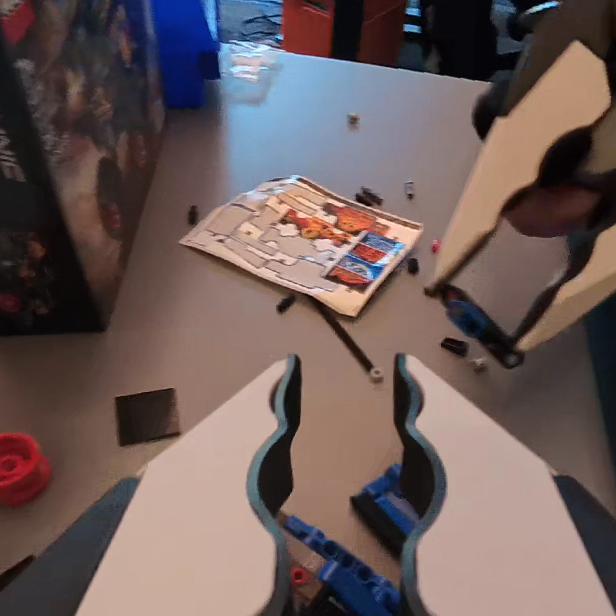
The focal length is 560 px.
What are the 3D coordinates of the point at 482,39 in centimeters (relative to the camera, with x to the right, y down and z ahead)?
(57.7, -82.9, 199.2)

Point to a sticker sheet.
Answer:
(305, 240)

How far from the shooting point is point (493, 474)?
88 mm

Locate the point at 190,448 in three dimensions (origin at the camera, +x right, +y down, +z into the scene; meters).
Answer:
(-0.021, 0.026, 0.099)

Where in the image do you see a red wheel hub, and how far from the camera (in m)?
[10,466], 0.278 m

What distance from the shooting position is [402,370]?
124 millimetres

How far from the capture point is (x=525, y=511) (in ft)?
0.261

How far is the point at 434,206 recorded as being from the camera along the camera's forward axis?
18.91 inches

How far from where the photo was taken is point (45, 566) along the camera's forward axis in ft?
0.244

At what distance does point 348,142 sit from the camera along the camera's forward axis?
548 millimetres

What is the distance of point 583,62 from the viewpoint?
8.57 inches

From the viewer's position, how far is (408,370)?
12.4cm
